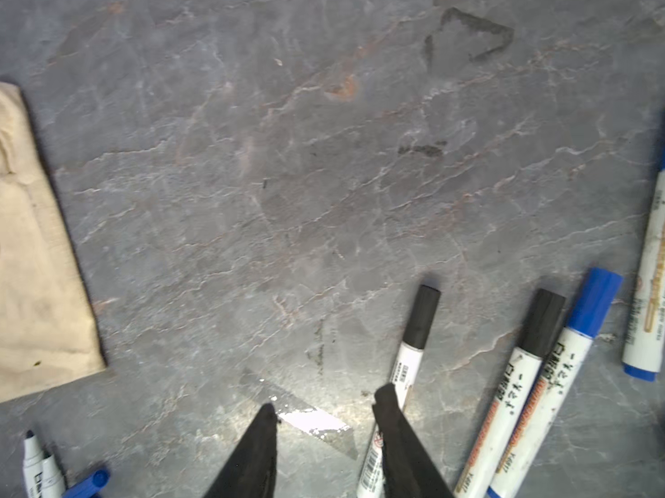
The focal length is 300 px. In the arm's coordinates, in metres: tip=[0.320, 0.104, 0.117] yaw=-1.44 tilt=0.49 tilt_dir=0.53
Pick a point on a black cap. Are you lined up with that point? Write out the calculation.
Black cap: pixel (421, 316)
Going straight down, the gripper lands at: (358, 327)
Error right in the image ≈ 0.038 m
Error up in the image ≈ 0.010 m
Image right, in the arm's axes = (cos(yaw), sin(yaw)) = (cos(-1.44), sin(-1.44)) = (0.130, -0.991)
Image up, in the arm's axes = (-sin(yaw), cos(yaw)) = (0.991, 0.130)
Move = error right × image right + error up × image up = 0.038 × (0.130, -0.991) + 0.010 × (0.991, 0.130) = (0.015, -0.036) m
Goal = tip + move = (0.320, 0.104) + (0.015, -0.036) = (0.335, 0.068) m
Distance to move = √(0.015² + (-0.036)²) = 0.039 m
Lined up (within 0.02 m)? 0.039 ≥ 0.02, so no
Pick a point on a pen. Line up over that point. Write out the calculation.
Pen: pixel (563, 363)
Going straight down, the gripper lands at: (358, 327)
Error right in the image ≈ 0.111 m
Error up in the image ≈ -0.010 m
Image right, in the arm's axes = (cos(yaw), sin(yaw)) = (cos(-1.44), sin(-1.44)) = (0.130, -0.991)
Image up, in the arm's axes = (-sin(yaw), cos(yaw)) = (0.991, 0.130)
Move = error right × image right + error up × image up = 0.111 × (0.130, -0.991) + (-0.010) × (0.991, 0.130) = (0.005, -0.111) m
Goal = tip + move = (0.320, 0.104) + (0.005, -0.111) = (0.325, -0.007) m
Distance to move = √(0.005² + (-0.111)²) = 0.111 m
Lined up before moving (within 0.02 m)? 0.111 ≥ 0.02, so no
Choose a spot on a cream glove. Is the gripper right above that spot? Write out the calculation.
Cream glove: pixel (18, 321)
Going straight down, the gripper lands at: (358, 327)
Error right in the image ≈ -0.271 m
Error up in the image ≈ -0.008 m
Image right, in the arm's axes = (cos(yaw), sin(yaw)) = (cos(-1.44), sin(-1.44)) = (0.130, -0.991)
Image up, in the arm's axes = (-sin(yaw), cos(yaw)) = (0.991, 0.130)
Move = error right × image right + error up × image up = -0.271 × (0.130, -0.991) + (-0.008) × (0.991, 0.130) = (-0.043, 0.268) m
Goal = tip + move = (0.320, 0.104) + (-0.043, 0.268) = (0.277, 0.372) m
Distance to move = √((-0.043)² + 0.268²) = 0.271 m
Lined up (within 0.02 m)? 0.271 ≥ 0.02, so no
